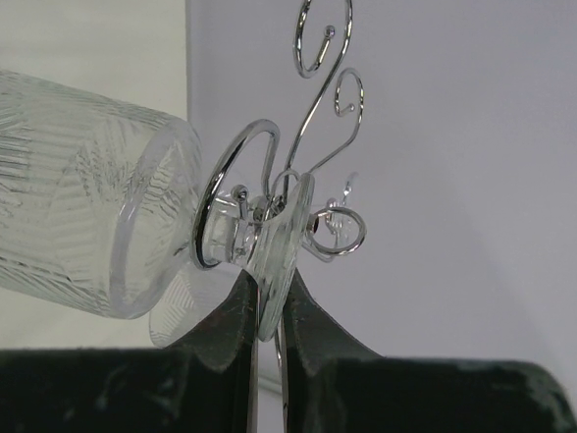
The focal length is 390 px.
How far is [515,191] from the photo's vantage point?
54.3 centimetres

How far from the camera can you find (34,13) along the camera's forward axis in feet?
1.22

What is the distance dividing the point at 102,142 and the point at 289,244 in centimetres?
5.8

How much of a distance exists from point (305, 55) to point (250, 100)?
0.12 m

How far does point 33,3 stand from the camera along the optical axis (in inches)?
14.57

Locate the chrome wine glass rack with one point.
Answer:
(314, 110)

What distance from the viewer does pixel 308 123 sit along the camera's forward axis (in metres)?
0.60

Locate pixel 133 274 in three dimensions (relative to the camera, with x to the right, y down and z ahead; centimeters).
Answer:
(-4.3, 1.6, 10.5)

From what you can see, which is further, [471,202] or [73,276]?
[471,202]

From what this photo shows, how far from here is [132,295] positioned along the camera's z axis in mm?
108

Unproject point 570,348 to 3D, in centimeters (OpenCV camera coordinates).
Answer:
(43.6, 20.3, 59.3)

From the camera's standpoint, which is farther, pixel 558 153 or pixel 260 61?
pixel 260 61

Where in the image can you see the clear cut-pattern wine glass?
[68, 198]

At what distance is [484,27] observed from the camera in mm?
490

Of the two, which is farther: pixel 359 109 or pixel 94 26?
pixel 359 109

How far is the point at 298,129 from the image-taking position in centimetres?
62.1

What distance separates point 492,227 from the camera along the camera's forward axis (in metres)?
0.57

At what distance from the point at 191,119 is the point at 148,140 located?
596mm

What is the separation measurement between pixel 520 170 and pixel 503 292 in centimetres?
19.4
